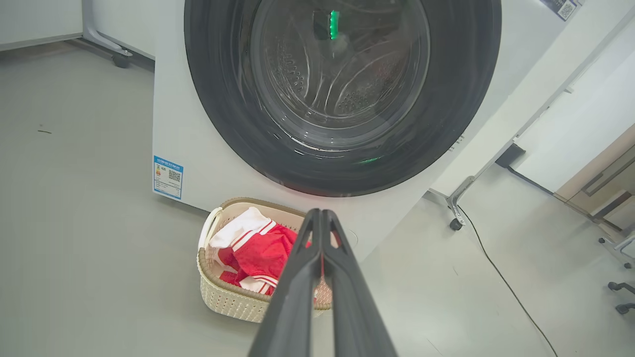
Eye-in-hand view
(1) quick q: point [88, 20] under 40 centimetres from the cam? Return JSON.
Solution: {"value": false}
(2) From this vantage point, how far off is point [86, 316]? [centimeters] Return JSON.
Solution: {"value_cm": 34.1}
(3) Distance of point [116, 317] from the lens? [centimeters] Return JSON.
Solution: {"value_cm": 36.1}
